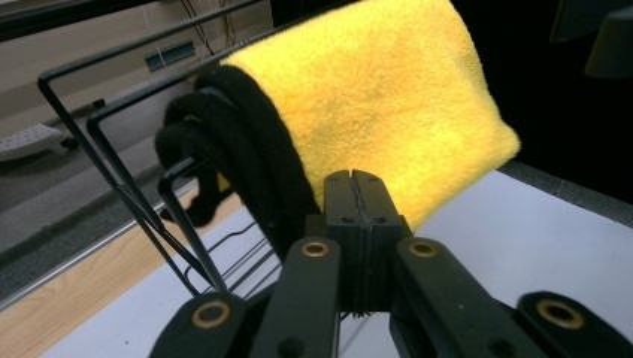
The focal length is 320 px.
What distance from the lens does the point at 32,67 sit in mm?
1001

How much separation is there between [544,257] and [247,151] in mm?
403

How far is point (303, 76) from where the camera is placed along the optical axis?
122 millimetres

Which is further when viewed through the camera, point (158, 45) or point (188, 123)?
point (158, 45)

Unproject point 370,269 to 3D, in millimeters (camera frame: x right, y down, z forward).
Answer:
(14, 22, 79)

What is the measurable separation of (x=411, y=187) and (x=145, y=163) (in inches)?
58.64

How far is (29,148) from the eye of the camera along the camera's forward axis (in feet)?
4.465

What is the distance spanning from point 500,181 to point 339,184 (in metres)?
0.436

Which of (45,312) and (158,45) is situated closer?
(45,312)

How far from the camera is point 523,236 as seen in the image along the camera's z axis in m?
0.387

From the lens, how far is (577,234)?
385mm

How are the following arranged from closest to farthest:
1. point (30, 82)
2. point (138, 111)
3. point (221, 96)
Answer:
point (221, 96)
point (30, 82)
point (138, 111)

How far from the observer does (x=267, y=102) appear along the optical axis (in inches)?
3.87

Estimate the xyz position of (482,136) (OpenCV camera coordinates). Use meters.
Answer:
(0.078, -0.020, 0.150)

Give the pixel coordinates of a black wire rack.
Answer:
(112, 172)

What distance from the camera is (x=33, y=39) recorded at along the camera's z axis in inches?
38.35

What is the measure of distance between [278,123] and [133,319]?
1.070ft

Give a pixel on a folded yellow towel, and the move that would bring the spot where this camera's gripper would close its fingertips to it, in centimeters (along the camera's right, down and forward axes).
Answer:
(388, 96), offset (2.1, -4.2, 2.5)

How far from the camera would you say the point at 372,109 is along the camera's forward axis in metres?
0.125
